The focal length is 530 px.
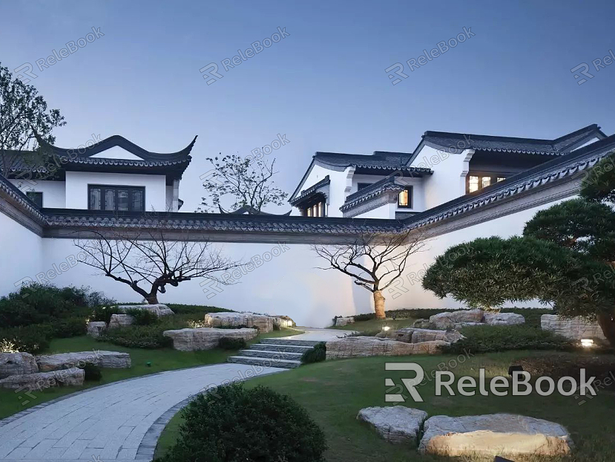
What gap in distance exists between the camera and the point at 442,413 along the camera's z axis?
6018mm

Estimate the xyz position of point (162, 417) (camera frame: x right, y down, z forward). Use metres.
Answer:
(-1.75, 2.25, 6.39)

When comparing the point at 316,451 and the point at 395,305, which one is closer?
the point at 316,451

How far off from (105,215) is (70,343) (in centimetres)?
645

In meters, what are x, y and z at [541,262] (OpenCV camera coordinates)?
(2.40, 0.32, 5.37)

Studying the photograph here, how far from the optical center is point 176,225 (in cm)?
1710

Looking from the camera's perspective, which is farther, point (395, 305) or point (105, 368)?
point (395, 305)

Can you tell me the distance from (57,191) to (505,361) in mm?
19271

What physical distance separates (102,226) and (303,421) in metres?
14.2

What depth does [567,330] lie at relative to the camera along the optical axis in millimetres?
10044

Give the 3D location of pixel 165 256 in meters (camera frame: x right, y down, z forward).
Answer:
(-4.11, 0.74, 15.29)

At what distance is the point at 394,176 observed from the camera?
20.9 m

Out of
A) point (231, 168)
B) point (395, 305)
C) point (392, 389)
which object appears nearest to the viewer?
point (392, 389)

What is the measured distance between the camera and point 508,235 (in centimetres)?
1339

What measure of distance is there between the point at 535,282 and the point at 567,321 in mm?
5421

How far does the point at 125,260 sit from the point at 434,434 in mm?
13915

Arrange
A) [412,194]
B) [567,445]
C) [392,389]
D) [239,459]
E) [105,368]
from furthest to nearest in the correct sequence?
[412,194] > [105,368] > [392,389] > [567,445] > [239,459]

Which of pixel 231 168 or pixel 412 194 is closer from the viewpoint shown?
pixel 412 194

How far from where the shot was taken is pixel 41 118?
53.4ft

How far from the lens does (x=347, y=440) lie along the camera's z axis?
203 inches

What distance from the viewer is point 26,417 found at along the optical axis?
6365mm

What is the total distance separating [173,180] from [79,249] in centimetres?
661

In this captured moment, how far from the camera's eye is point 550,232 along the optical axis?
703 cm
